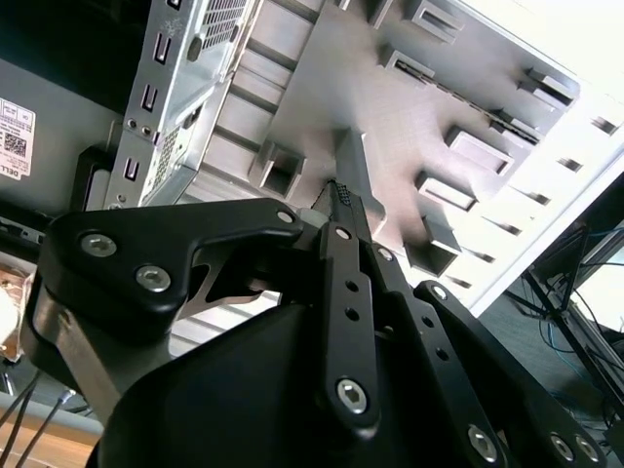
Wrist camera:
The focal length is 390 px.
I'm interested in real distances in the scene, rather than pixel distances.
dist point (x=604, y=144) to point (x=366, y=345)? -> 37.6 cm
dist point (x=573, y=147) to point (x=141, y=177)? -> 35.7 cm
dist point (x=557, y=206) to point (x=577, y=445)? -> 35.6 cm
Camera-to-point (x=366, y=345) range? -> 7.8 cm
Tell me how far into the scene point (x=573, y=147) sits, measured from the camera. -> 34.2 cm
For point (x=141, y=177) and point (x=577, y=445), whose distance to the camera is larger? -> point (x=141, y=177)
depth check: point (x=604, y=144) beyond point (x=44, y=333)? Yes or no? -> yes
